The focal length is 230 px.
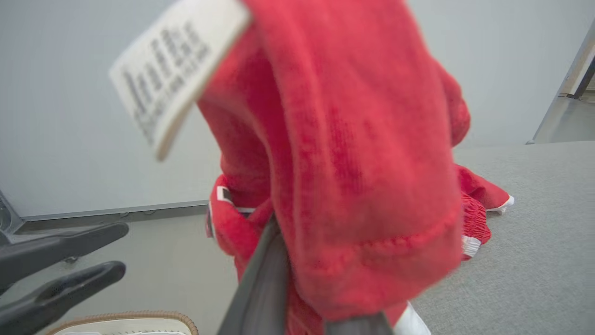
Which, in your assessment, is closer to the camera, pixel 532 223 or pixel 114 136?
pixel 532 223

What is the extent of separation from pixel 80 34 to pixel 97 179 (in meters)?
0.416

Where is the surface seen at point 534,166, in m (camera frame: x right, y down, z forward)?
(0.509, 0.000, 0.467)

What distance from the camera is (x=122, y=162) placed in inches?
26.94

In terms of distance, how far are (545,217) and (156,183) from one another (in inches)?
36.68

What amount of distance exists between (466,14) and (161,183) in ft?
3.472

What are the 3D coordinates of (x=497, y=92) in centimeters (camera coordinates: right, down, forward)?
(70.6, -26.2, 78.0)

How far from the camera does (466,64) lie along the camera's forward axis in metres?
0.709

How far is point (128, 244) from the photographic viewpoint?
691 millimetres

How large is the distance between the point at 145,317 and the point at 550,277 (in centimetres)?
61.6

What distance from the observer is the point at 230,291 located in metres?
0.583

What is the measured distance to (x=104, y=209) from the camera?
760 millimetres

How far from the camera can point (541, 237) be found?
0.297 metres

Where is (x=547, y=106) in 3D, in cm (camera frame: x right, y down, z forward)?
(98.6, -23.8, 84.9)

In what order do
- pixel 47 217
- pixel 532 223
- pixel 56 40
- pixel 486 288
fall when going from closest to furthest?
1. pixel 486 288
2. pixel 532 223
3. pixel 56 40
4. pixel 47 217

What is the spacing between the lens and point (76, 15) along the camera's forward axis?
48.9cm

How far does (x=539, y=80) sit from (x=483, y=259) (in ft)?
3.063

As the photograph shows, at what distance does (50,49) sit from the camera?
0.510 metres

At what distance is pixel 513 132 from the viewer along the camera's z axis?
88.7 centimetres

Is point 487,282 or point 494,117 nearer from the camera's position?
point 487,282

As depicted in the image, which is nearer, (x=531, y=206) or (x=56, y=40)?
(x=531, y=206)

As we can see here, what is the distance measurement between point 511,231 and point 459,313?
17.1cm

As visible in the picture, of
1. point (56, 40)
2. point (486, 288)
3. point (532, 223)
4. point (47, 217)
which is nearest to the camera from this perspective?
point (486, 288)
